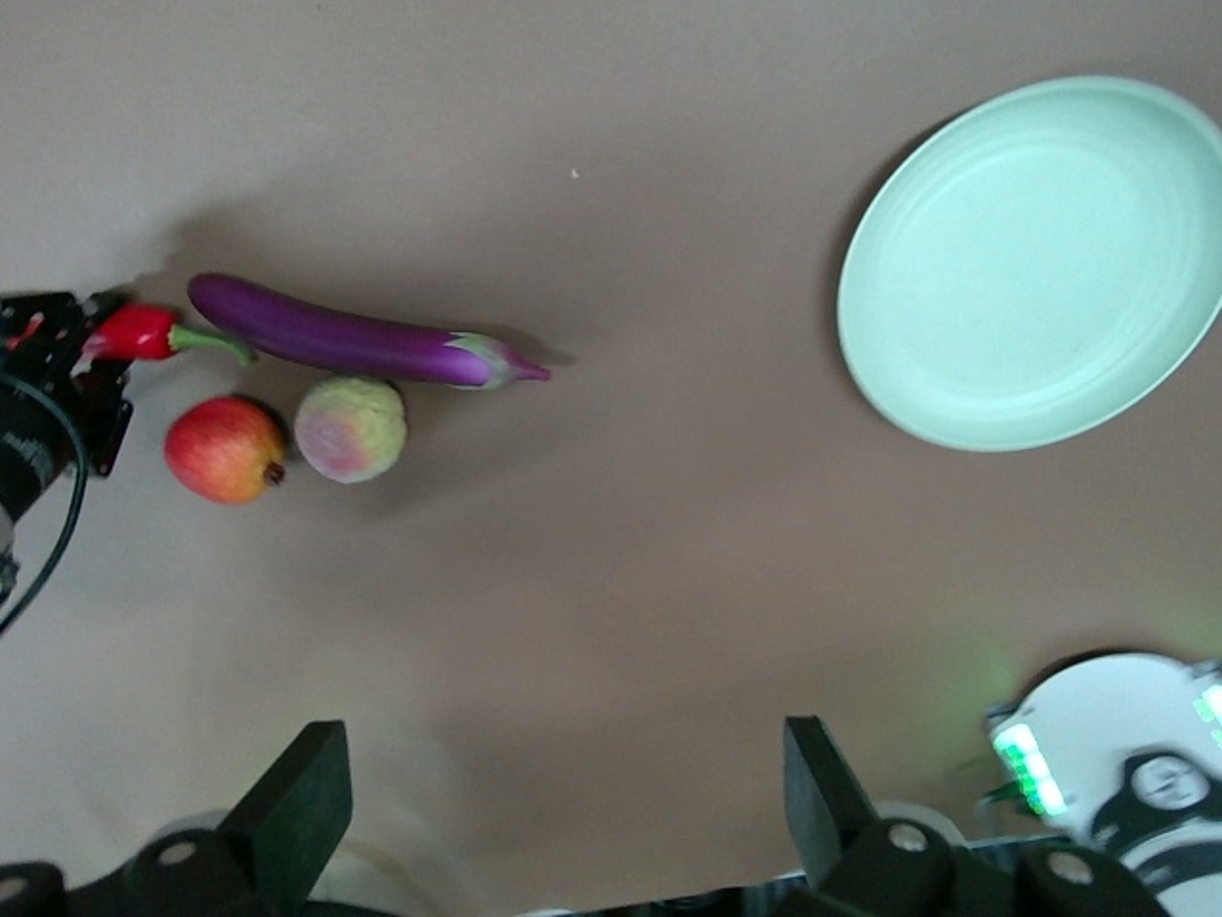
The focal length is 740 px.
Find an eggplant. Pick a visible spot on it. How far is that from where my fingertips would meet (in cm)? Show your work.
Where the fingertips would meet: pixel (567, 730), depth ≈ 16.4 cm
Eggplant: pixel (281, 325), depth ≈ 48.7 cm
Ahead = object depth − fingertip depth = 48.7 − 16.4 = 32.3 cm
Right of the fingertips ≈ -21.0 cm
Down from the fingertips ≈ -15.0 cm
Straight-line distance = √(ahead² + right² + down²) = √(32.3² + (-21.0)² + (-15.0)²) = 41.3 cm
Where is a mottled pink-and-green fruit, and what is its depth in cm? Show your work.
Pixel: (350, 428)
Edge pixels: (294, 429), (407, 429)
Size in pixels = 407 − 294 = 113 px
Actual size ≈ 7.4 cm
Distance from the camera = focal length × actual size ÷ size in pixels = 740 × 7.4 ÷ 113 = 48.5 cm
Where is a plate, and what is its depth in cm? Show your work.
Pixel: (1033, 272)
Edge pixels: (1030, 86), (1030, 446)
Size in pixels = 446 − 86 = 360 px
Actual size ≈ 22.2 cm
Distance from the camera = focal length × actual size ÷ size in pixels = 740 × 22.2 ÷ 360 = 45.6 cm
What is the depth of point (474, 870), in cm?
85.6
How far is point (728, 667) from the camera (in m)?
0.65
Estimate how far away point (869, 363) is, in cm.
48.0
